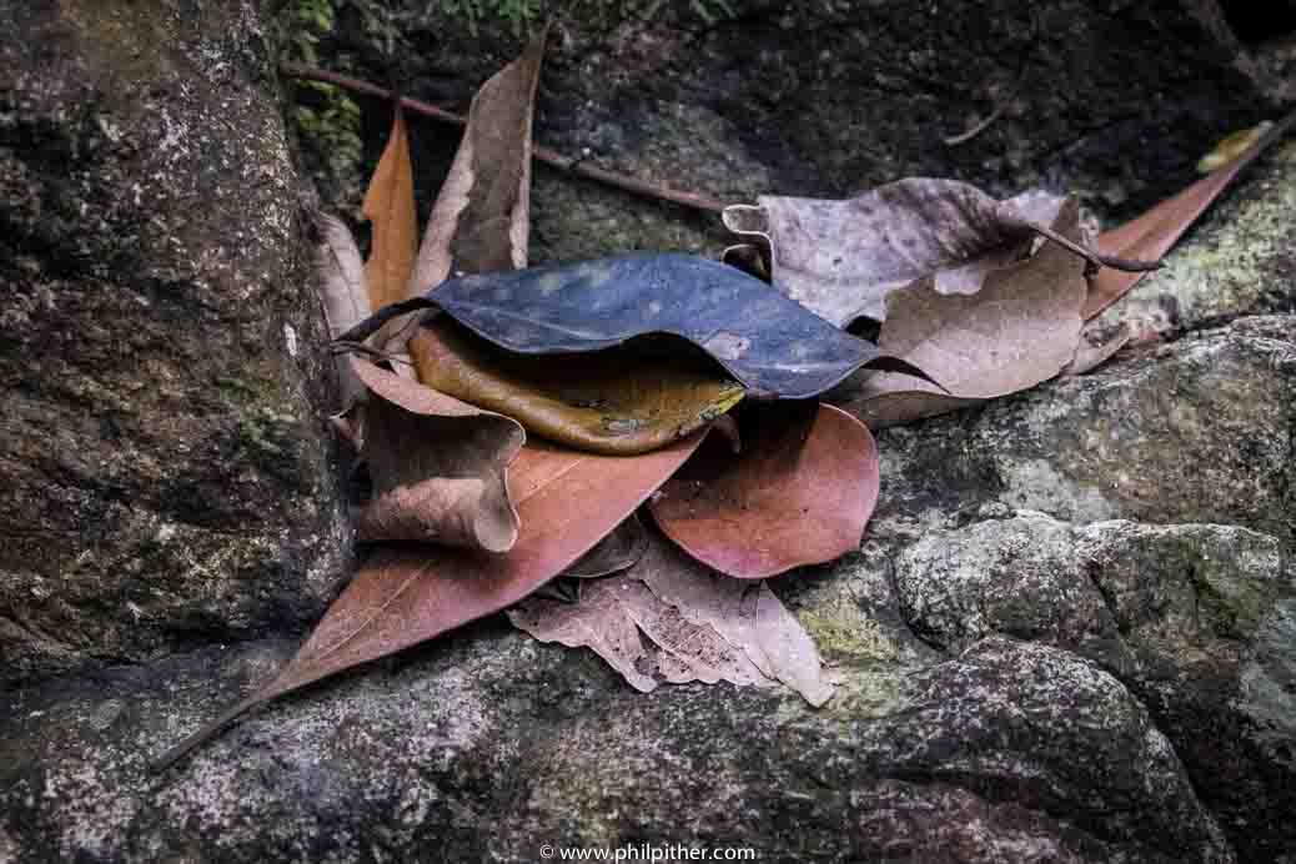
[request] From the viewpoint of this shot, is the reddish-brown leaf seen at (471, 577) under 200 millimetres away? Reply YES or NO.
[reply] NO
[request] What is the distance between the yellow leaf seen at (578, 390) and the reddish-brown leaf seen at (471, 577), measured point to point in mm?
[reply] roughly 49 millimetres
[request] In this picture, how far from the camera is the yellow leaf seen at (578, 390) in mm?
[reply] roughly 392 millimetres
